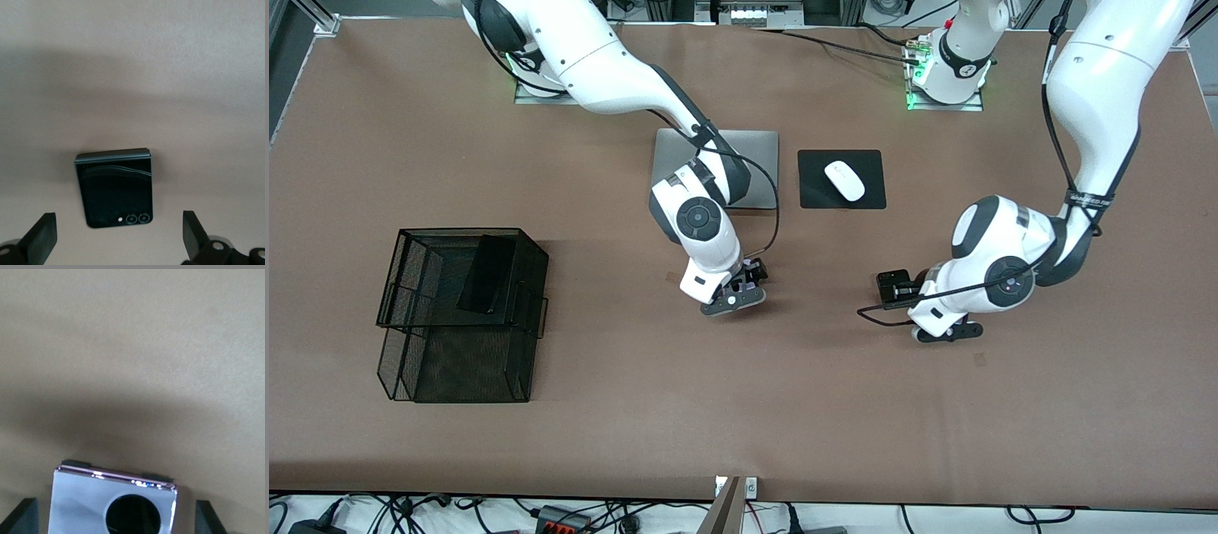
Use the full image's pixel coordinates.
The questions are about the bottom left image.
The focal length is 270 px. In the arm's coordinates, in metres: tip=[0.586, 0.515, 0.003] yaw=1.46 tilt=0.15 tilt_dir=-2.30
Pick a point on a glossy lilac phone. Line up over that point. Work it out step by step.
Glossy lilac phone: at (112, 522)
Where the gripper would land: (119, 505)
Error right in the picture ~ -0.001 m
Error up in the picture ~ -0.006 m
Picture right, in the arm's axes = (cos(yaw), sin(yaw)) = (cos(1.46), sin(1.46)) = (0.111, 0.994)
Picture up, in the arm's axes = (-sin(yaw), cos(yaw)) = (-0.994, 0.111)
Move = error right * picture right + error up * picture up = -0.001 * (0.111, 0.994) + (-0.006) * (-0.994, 0.111) = (0.006, -0.002) m
Target = tip + move = (0.586, 0.515) + (0.006, -0.002) = (0.592, 0.513) m
Distance to move = sqrt(0.006**2 + (-0.002)**2) = 0.006 m
Lined up already (within 0.02 m)? 0.006 < 0.02, so yes
